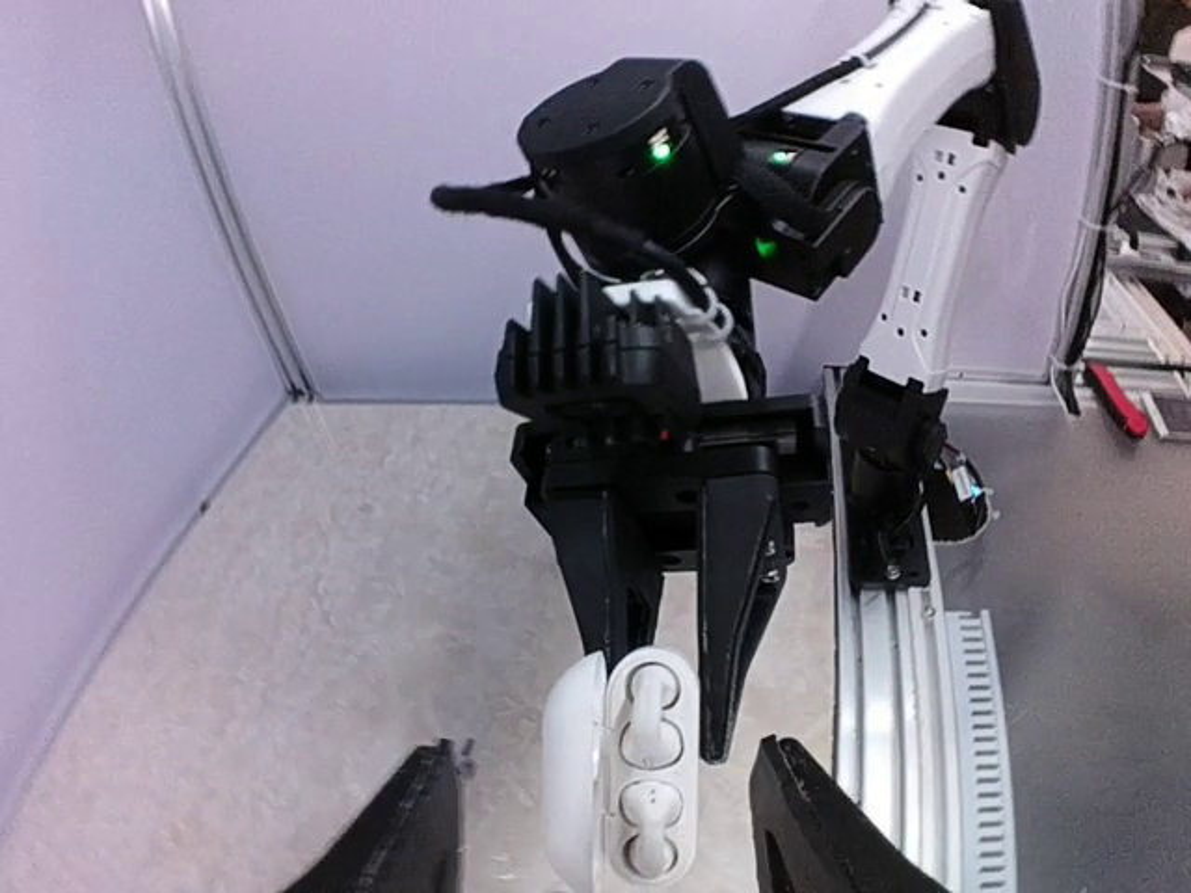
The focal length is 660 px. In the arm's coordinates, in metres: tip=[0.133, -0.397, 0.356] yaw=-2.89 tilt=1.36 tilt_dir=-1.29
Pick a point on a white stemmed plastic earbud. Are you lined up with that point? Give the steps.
White stemmed plastic earbud: at (652, 745)
Spot straight below the gripper: (645, 882)
Offset right in the picture ≈ 0.005 m
Offset up in the picture ≈ 0.030 m
Picture right, in the arm's axes = (cos(yaw), sin(yaw)) = (cos(-2.89), sin(-2.89)) = (-0.969, -0.249)
Picture up, in the arm's axes = (-sin(yaw), cos(yaw)) = (0.249, -0.969)
Move = offset right * picture right + offset up * picture up = 0.005 * (-0.969, -0.249) + 0.030 * (0.249, -0.969) = (0.003, -0.030) m
New position = tip + move = (0.133, -0.397) + (0.003, -0.030) = (0.136, -0.427) m
Distance to move = sqrt(0.003^2 + (-0.030)^2) = 0.030 m
Lined up (within 0.02 m)? 0.030 >= 0.02, so no
